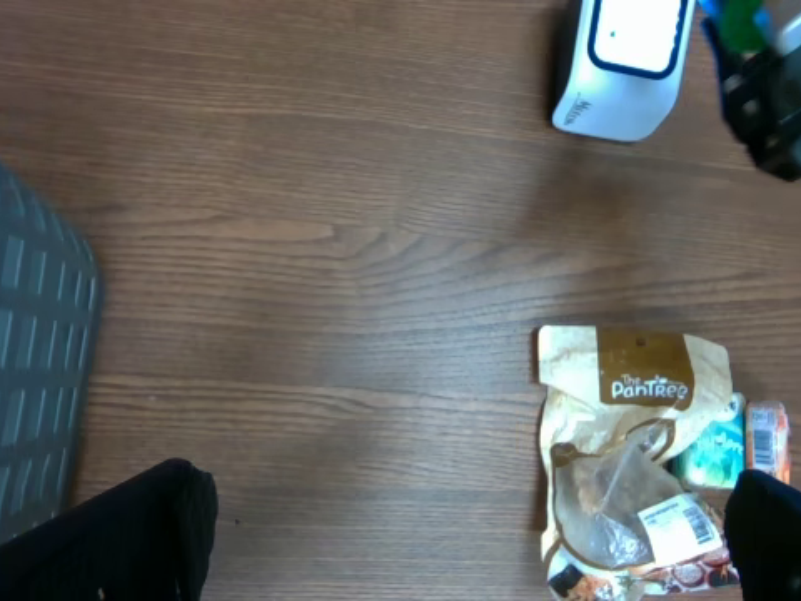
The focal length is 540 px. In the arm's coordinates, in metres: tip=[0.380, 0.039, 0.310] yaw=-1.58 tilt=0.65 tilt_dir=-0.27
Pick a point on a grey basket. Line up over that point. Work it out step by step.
Grey basket: at (15, 282)
Where the gripper would land: (378, 417)
Offset right in the image ≈ -0.179 m
Offset up in the image ≈ 0.067 m
Image right, in the arm's axes = (cos(yaw), sin(yaw)) = (cos(-1.58), sin(-1.58)) = (-0.009, -1.000)
Image up, in the arm's axes = (-sin(yaw), cos(yaw)) = (1.000, -0.009)
Move = offset right × image right + offset up × image up = -0.179 × (-0.009, -1.000) + 0.067 × (1.000, -0.009) = (0.069, 0.178) m
Goal = tip + move = (0.380, 0.039) + (0.069, 0.178) = (0.449, 0.217) m
Length of the move = √(0.069² + 0.178²) = 0.191 m
Lined up before moving (within 0.02 m)? 0.191 ≥ 0.02, so no
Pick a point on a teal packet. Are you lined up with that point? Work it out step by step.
Teal packet: at (708, 464)
Where the gripper would land: (378, 417)
Offset right in the image ≈ 0.252 m
Offset up in the image ≈ -0.035 m
Image right, in the arm's axes = (cos(yaw), sin(yaw)) = (cos(-1.58), sin(-1.58)) = (-0.009, -1.000)
Image up, in the arm's axes = (-sin(yaw), cos(yaw)) = (1.000, -0.009)
Move = offset right × image right + offset up × image up = 0.252 × (-0.009, -1.000) + (-0.035) × (1.000, -0.009) = (-0.037, -0.252) m
Goal = tip + move = (0.380, 0.039) + (-0.037, -0.252) = (0.343, -0.213) m
Length of the move = √((-0.037)² + (-0.252)²) = 0.255 m
Lined up (within 0.02 m)? 0.255 ≥ 0.02, so no
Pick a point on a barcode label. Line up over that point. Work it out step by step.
Barcode label: at (698, 520)
Where the gripper would land: (378, 417)
Offset right in the image ≈ 0.219 m
Offset up in the image ≈ -0.067 m
Image right, in the arm's axes = (cos(yaw), sin(yaw)) = (cos(-1.58), sin(-1.58)) = (-0.009, -1.000)
Image up, in the arm's axes = (-sin(yaw), cos(yaw)) = (1.000, -0.009)
Move = offset right × image right + offset up × image up = 0.219 × (-0.009, -1.000) + (-0.067) × (1.000, -0.009) = (-0.069, -0.218) m
Goal = tip + move = (0.380, 0.039) + (-0.069, -0.218) = (0.311, -0.179) m
Length of the move = √((-0.069)² + (-0.218)²) = 0.229 m
Lined up before moving (within 0.02 m)? 0.229 ≥ 0.02, so no
